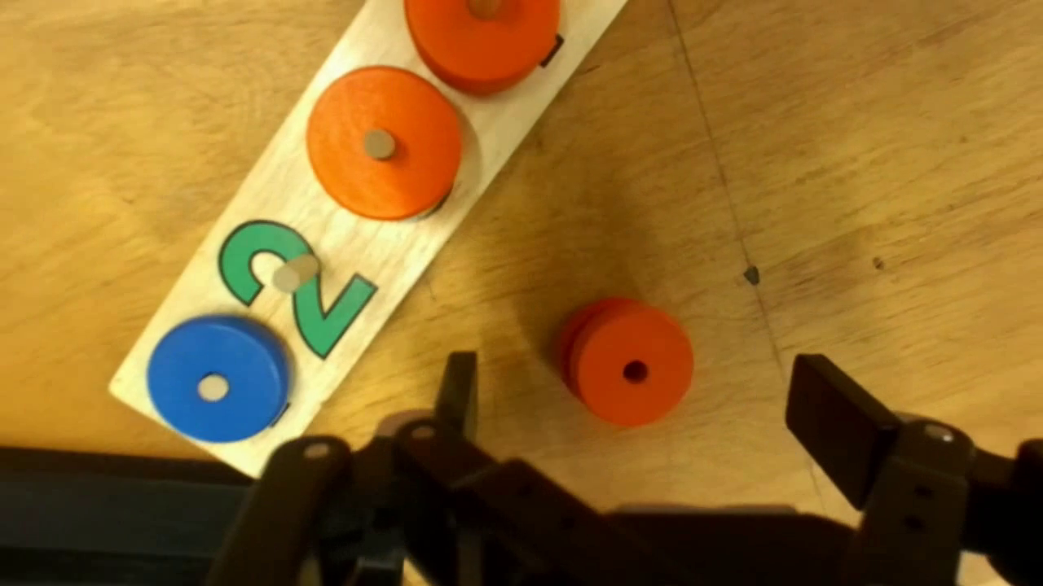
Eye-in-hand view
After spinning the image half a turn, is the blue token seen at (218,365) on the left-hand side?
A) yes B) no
B
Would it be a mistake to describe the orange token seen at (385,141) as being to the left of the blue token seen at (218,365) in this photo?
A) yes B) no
A
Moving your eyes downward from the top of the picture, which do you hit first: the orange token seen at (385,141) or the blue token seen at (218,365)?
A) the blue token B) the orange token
B
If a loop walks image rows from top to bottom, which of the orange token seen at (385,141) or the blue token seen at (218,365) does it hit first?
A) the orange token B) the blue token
A
